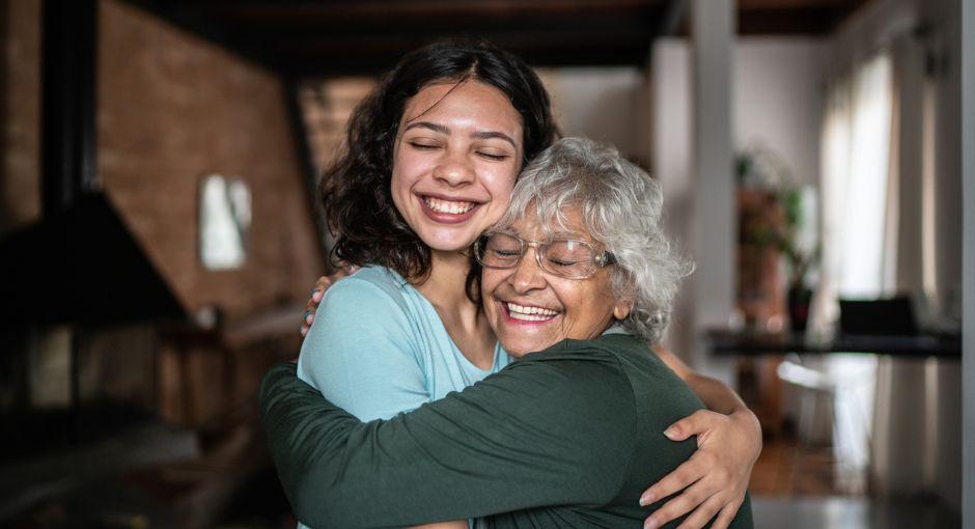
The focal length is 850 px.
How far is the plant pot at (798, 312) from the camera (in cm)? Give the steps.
Edges: (802, 284), (794, 333)
Actual span ≈ 25.2 cm
Apparent span = √((802 - 794)² + (333 - 284)²) = 50 px
Depth = focal length × actual span / apparent span = 850 × 25.2 / 50 = 428.4 cm
